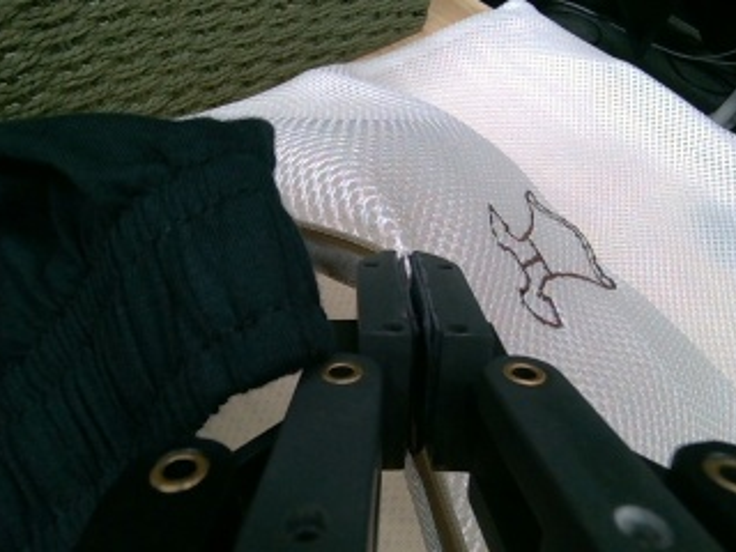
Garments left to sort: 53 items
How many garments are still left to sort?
There are 53 items left to sort.
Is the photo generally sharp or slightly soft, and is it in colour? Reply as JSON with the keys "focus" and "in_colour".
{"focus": "slightly soft", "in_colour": true}
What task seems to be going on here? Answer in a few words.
Handling a garment and mesh bag
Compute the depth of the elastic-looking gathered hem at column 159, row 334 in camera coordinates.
3.4 inches
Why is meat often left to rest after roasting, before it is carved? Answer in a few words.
To help it keep its juices
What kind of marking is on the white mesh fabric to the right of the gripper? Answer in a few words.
A dark outline design
